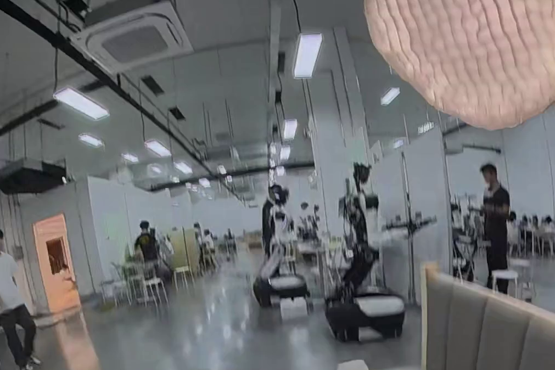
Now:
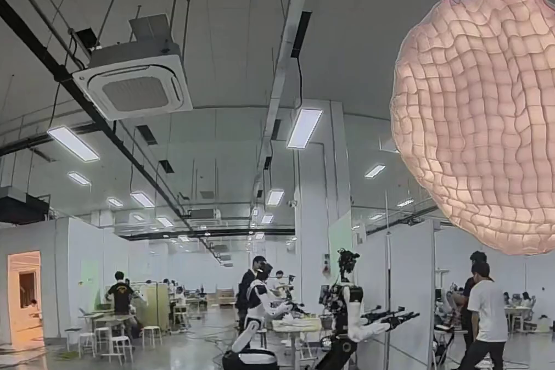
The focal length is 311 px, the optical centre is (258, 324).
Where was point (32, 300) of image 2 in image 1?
[62, 265]
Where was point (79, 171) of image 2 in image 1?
[90, 132]
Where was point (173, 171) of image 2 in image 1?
[184, 118]
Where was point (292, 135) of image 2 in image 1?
[296, 64]
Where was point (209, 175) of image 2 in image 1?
[221, 117]
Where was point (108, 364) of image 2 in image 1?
[144, 308]
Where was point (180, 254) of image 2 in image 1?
[204, 202]
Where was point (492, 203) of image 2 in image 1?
[467, 84]
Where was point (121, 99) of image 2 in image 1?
[121, 52]
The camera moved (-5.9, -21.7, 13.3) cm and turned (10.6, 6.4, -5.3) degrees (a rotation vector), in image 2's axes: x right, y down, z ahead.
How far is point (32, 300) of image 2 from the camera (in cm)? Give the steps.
In image 1: (62, 265)
Lens distortion: too large to triangulate
Estimated depth ≈ 612.3 cm
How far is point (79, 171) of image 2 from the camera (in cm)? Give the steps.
In image 1: (90, 132)
Lens distortion: too large to triangulate
Estimated depth ≈ 604.5 cm
